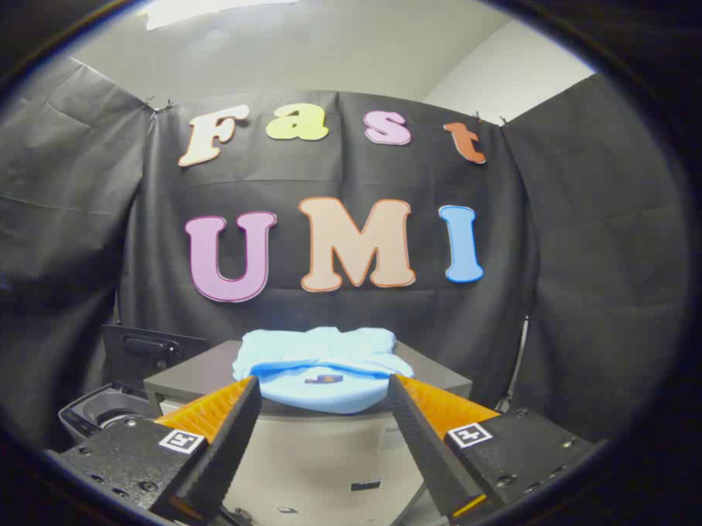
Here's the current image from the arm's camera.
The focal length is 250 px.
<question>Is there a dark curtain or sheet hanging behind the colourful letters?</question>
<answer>Yes, a black one.</answer>
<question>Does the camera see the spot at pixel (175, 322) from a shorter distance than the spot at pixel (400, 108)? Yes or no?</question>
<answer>yes</answer>
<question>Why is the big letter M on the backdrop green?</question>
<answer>It isn't green; it's beige with an orange edge.</answer>
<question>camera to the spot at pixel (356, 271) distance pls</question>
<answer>66 centimeters</answer>
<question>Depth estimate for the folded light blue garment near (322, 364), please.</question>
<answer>26 centimeters</answer>
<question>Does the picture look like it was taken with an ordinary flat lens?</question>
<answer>No, it has a curved fisheye look with dark rounded corners.</answer>
